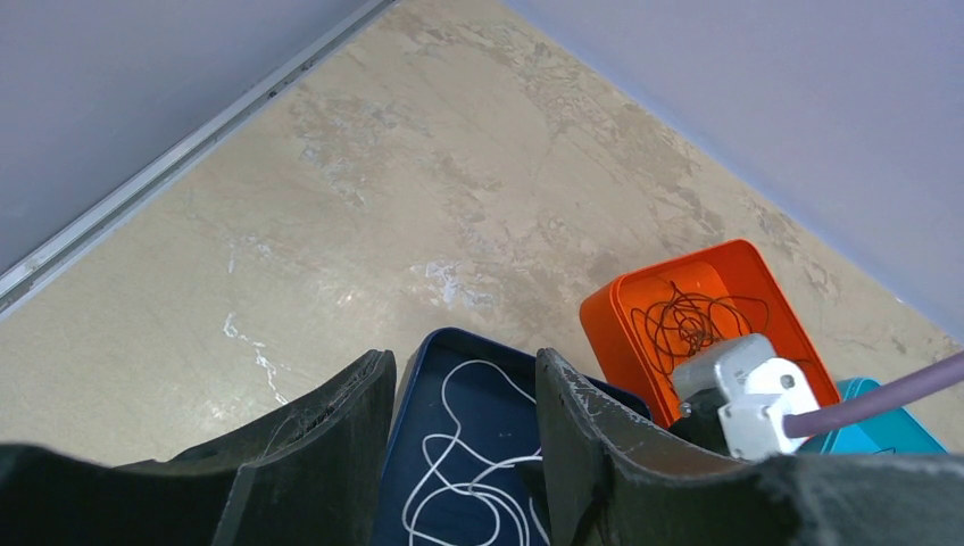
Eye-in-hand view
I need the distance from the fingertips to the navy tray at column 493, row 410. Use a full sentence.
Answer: The distance from the fingertips to the navy tray at column 493, row 410 is 0.254 meters.
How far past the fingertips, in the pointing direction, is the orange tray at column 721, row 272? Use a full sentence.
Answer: Looking down the gripper's axis, the fingertips are behind the orange tray at column 721, row 272 by 0.269 meters.
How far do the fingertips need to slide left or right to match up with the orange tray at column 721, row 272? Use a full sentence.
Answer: The side offset from the fingertips to the orange tray at column 721, row 272 works out to 0.253 meters to the right.
